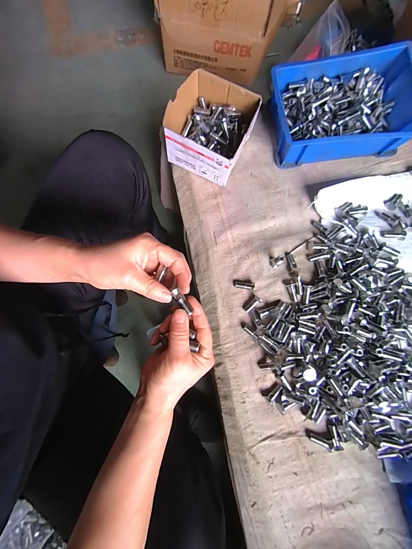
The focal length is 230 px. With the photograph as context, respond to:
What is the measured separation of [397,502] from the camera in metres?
0.370

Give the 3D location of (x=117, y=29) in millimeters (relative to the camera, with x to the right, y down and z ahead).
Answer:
(-383, -1057, 980)

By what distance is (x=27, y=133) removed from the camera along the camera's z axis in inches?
31.94

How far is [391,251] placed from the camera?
0.437m

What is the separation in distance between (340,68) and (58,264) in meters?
0.601

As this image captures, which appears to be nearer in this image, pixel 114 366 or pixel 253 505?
pixel 253 505

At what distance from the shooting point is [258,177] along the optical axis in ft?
1.535

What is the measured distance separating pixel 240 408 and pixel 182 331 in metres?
0.228

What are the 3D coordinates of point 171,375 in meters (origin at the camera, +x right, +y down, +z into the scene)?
(-0.036, 0.106, 0.238)

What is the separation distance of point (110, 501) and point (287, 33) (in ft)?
5.241

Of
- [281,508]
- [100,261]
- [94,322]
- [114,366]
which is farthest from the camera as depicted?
[114,366]

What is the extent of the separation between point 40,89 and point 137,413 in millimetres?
1173

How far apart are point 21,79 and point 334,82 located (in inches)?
42.78

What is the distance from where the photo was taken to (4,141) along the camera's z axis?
2.612 ft

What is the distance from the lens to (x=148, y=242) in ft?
0.796

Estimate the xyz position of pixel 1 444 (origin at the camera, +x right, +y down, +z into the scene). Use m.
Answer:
(-0.163, 0.135, 0.181)

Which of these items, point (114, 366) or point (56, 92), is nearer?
point (114, 366)

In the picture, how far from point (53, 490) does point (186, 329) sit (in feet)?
0.897

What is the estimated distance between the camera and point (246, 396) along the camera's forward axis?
387mm

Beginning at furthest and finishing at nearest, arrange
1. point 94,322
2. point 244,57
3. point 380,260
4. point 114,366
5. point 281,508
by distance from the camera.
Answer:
point 244,57 → point 114,366 → point 94,322 → point 380,260 → point 281,508

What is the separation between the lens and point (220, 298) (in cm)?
41.2

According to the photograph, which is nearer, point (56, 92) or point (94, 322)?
point (94, 322)

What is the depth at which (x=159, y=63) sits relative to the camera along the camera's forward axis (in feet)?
2.940
